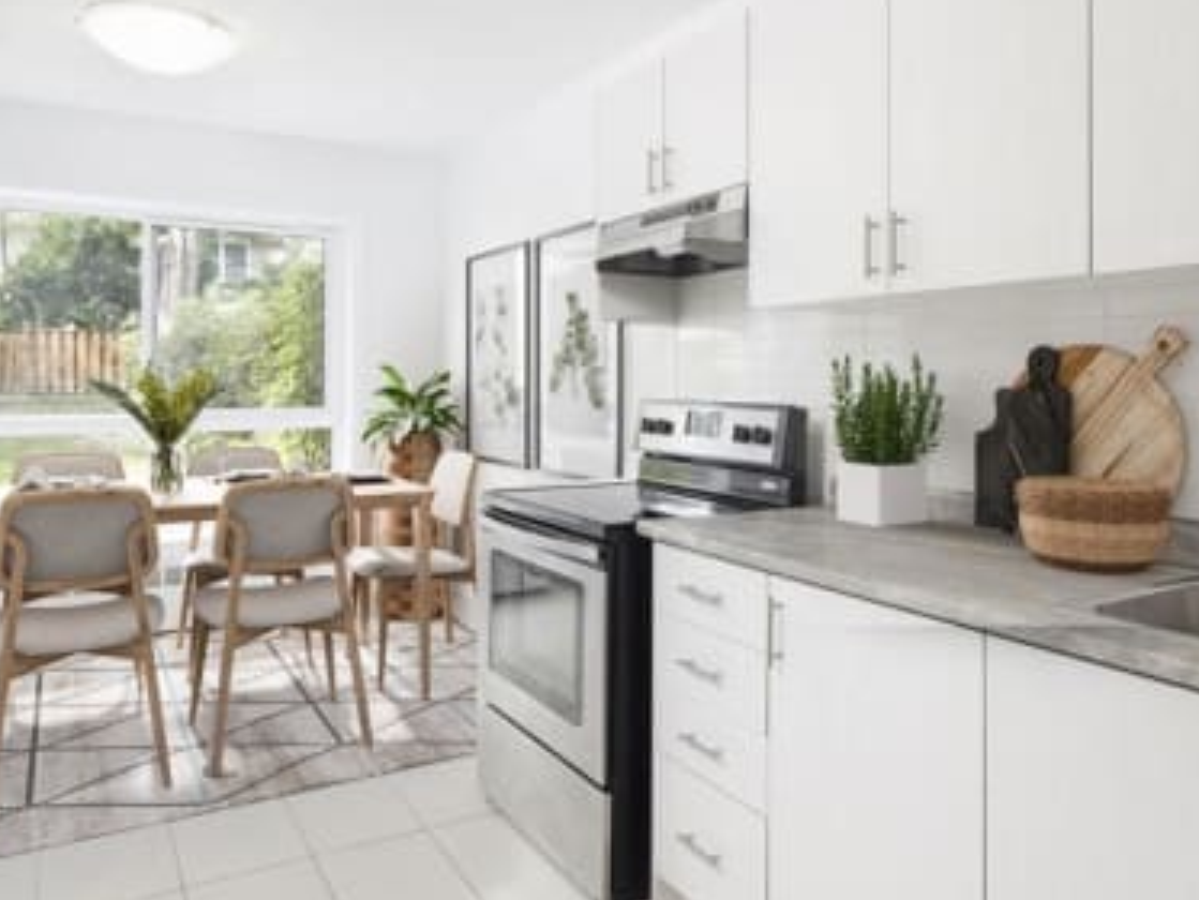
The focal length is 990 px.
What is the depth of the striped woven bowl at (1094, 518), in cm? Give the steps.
Edge pixels: (1017, 517), (1170, 531)
Real size ≈ 26.6 cm
Size in the image = √((1170 - 1017)² + (531 - 517)²) = 154 px
Distance from the camera = focal length × real size / size in the image = 990 × 26.6 / 154 = 171.0 cm
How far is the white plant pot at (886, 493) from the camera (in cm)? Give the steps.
Edge pixels: (834, 493), (928, 493)
Real size ≈ 21.7 cm
Size in the image = 928 - 834 = 94 px
Distance from the camera = focal length × real size / size in the image = 990 × 21.7 / 94 = 228.5 cm
